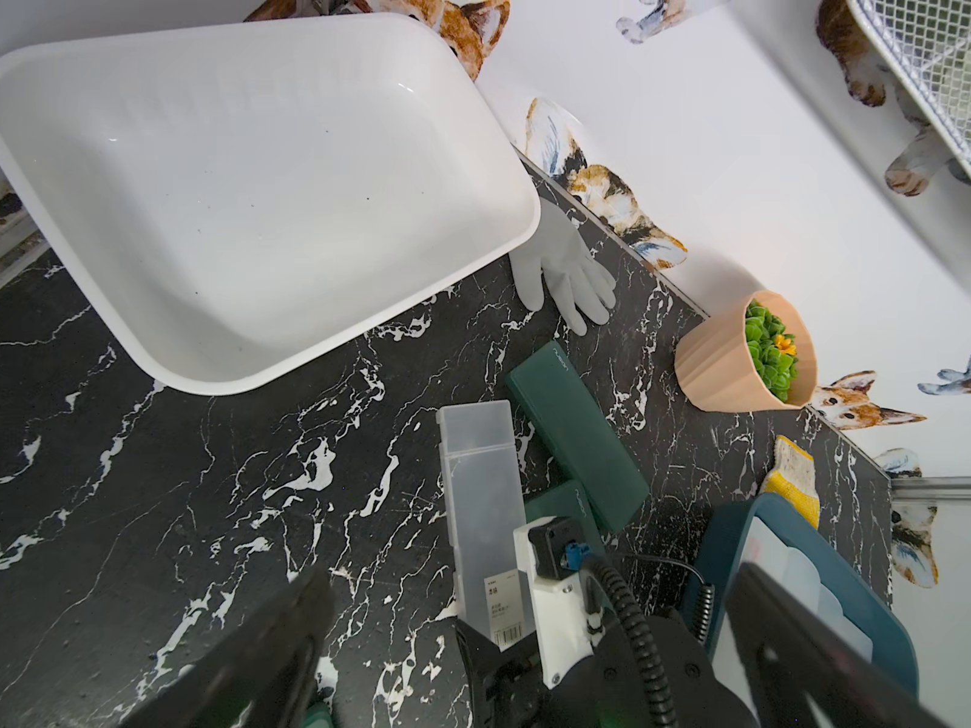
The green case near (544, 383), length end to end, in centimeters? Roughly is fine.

20 cm

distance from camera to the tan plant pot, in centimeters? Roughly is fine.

48 cm

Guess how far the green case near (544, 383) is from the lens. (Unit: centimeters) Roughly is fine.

43 cm

